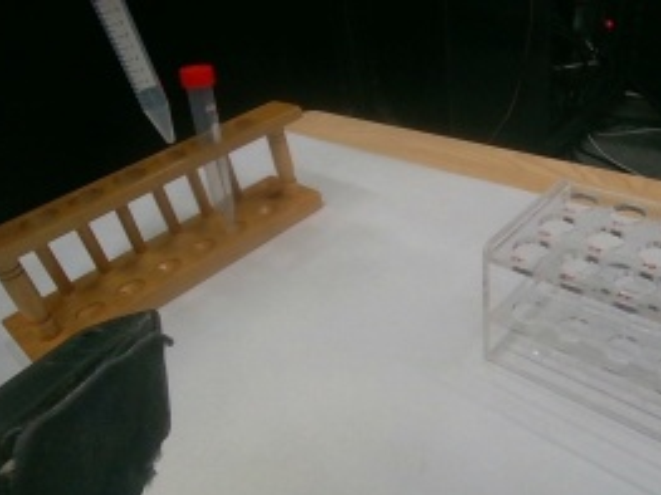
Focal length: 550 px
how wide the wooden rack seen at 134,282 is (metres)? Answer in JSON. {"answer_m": 0.088}
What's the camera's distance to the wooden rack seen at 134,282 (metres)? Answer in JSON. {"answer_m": 0.383}
